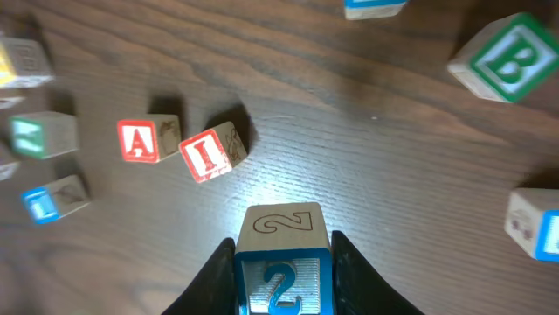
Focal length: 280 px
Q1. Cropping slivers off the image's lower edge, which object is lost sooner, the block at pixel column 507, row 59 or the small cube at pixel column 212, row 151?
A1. The small cube

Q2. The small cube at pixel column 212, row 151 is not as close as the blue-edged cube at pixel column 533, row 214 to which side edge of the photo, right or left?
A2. Right

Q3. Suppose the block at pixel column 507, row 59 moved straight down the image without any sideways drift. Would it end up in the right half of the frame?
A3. Yes

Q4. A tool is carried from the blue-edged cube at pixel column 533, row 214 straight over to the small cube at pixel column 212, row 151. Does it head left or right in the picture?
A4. Left

